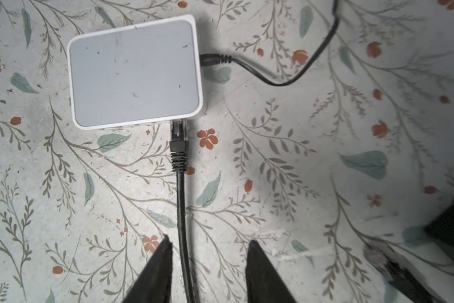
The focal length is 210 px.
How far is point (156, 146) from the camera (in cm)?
17.6
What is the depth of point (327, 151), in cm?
15.8
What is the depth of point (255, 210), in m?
0.164
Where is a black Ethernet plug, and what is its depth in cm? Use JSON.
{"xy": [179, 132], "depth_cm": 16.6}
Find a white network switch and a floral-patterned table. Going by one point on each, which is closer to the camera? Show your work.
White network switch: at (134, 72), depth ≈ 15.7 cm
Floral-patterned table: at (21, 209), depth ≈ 19.0 cm
Depths: 15.7 < 19.0
Closer: white network switch
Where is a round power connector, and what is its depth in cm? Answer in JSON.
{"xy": [212, 60], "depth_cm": 15.6}
